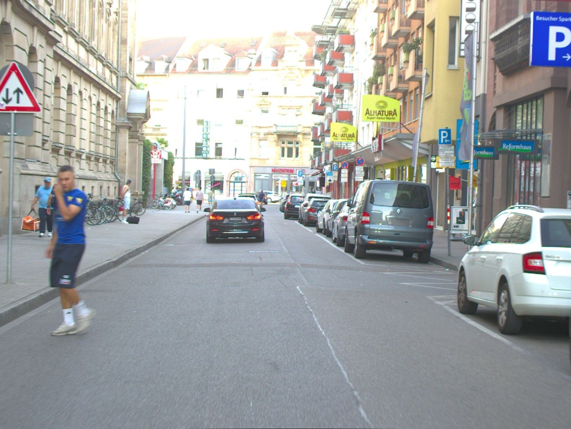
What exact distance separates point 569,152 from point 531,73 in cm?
439

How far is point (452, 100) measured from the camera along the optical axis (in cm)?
4368

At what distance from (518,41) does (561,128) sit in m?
4.29

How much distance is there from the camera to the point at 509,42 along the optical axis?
34.3 meters

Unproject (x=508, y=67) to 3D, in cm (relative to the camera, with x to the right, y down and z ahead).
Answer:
(696, -455, 3823)

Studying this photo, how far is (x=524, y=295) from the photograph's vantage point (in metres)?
13.6

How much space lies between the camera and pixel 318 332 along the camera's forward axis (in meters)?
13.2

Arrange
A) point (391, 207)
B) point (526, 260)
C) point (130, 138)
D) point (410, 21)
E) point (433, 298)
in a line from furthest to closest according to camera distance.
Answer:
point (130, 138) > point (410, 21) > point (391, 207) > point (433, 298) > point (526, 260)

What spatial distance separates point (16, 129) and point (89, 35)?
774 inches

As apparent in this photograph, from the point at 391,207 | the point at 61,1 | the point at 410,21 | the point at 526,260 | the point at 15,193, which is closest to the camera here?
the point at 526,260

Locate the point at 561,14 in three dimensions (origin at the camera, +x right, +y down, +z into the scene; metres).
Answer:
(6.13, -4.42, 27.15)

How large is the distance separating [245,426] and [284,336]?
5001 millimetres

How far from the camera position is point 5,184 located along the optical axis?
104ft

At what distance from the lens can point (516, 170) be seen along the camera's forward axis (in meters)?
35.3

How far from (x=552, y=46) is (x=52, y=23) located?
17.9 meters

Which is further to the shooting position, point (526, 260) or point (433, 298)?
point (433, 298)

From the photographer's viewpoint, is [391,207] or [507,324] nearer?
[507,324]

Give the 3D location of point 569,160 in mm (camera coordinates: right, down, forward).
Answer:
(6833, -1282, 29377)

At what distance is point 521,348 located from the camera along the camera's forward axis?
12.6 metres

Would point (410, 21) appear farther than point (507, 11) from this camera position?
Yes

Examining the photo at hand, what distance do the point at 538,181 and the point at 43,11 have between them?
15413 mm

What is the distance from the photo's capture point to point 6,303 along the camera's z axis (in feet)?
48.0

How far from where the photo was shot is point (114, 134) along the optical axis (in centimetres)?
6423
